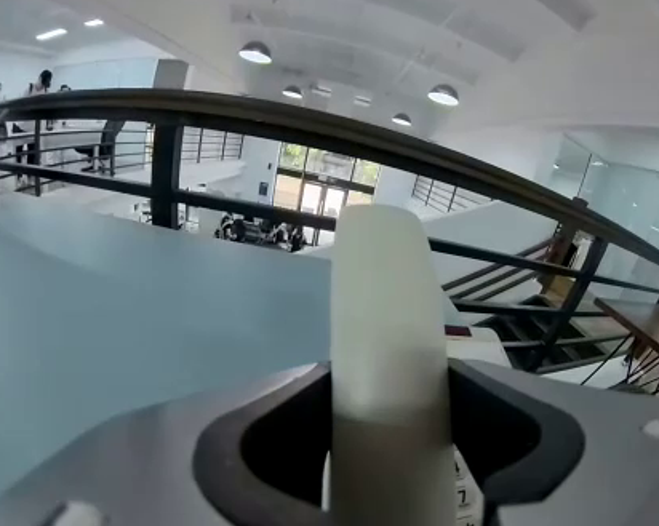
Operator: Which object, the spot at pixel 517,152 or the spot at pixel 387,103, has more distance to the camera?
Robot: the spot at pixel 387,103
Operator: Which object, the cream handset located at 391,379 or the spot at pixel 608,272, has more distance to the camera?
Robot: the spot at pixel 608,272
Operator: Which object, the spot at pixel 475,59 or the spot at pixel 547,239, has more distance to the camera?
Robot: the spot at pixel 475,59
Operator: Which object, the spot at pixel 367,101 or the spot at pixel 213,275, has more distance to the camera?
Robot: the spot at pixel 367,101
